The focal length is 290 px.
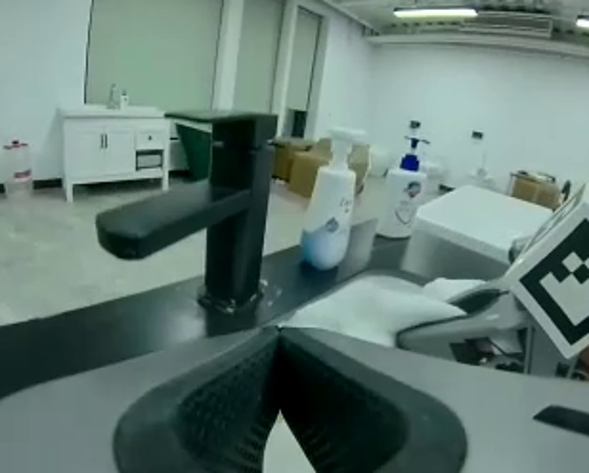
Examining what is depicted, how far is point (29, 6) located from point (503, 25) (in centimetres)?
555.9

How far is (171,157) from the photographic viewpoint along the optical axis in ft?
10.020

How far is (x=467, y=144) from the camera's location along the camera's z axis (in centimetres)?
433.8

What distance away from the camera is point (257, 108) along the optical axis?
12.855 ft

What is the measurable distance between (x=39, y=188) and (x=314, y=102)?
162.76 inches

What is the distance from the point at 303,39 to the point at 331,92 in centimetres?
105.4

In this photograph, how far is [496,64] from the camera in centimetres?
361.5

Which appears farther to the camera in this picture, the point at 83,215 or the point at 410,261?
the point at 83,215

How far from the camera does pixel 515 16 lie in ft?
8.514

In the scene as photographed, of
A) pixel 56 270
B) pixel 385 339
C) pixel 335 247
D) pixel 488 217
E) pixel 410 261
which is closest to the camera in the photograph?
pixel 385 339

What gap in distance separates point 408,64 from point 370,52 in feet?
2.722

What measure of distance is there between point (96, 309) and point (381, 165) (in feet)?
17.645

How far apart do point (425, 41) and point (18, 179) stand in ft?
19.266

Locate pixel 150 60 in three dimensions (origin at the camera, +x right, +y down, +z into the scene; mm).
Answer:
(-1600, -1916, 2607)

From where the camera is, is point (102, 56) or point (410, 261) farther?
point (102, 56)

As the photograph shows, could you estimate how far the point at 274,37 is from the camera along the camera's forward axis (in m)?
3.591

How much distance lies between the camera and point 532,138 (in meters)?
3.608

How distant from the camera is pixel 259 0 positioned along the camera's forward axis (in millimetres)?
3154

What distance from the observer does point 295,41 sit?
3.887m

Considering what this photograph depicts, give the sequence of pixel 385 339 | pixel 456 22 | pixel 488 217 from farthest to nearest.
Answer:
pixel 456 22
pixel 488 217
pixel 385 339

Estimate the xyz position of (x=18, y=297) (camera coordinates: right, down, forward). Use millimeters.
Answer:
(-1368, 364, 1113)

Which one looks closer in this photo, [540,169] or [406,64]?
[540,169]

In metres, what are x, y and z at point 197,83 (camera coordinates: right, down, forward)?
(-1.189, -1.870, 3.131)
